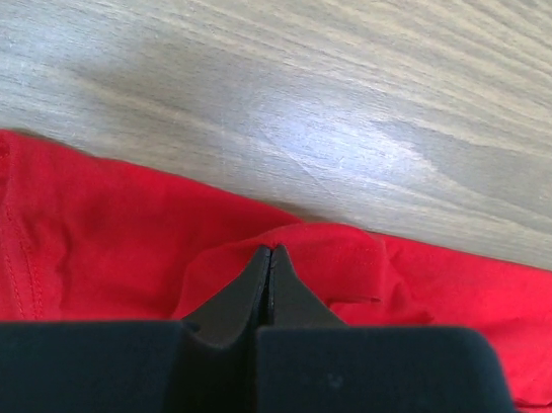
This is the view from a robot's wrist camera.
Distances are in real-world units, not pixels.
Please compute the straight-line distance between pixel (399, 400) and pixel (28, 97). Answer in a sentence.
The actual distance between pixel (399, 400) and pixel (28, 97) is close to 17.1 centimetres.
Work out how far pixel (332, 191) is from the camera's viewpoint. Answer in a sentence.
Pixel (332, 191) is at a depth of 20.6 centimetres.
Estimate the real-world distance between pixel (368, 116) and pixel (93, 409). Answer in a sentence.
The Euclidean distance from pixel (368, 116) to pixel (93, 409) measures 19.3 centimetres.
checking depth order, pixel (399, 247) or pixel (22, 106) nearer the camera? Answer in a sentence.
The nearer to the camera, of pixel (399, 247) and pixel (22, 106), is pixel (22, 106).
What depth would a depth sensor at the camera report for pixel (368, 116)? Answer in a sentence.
The z-distance from the camera to pixel (368, 116) is 20.2 centimetres.
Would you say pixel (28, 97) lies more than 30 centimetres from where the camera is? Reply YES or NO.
NO
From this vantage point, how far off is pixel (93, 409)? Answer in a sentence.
The camera sees pixel (93, 409) at a depth of 3.0 centimetres.
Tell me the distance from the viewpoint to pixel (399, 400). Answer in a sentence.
The camera is separated from pixel (399, 400) by 2.9 centimetres.
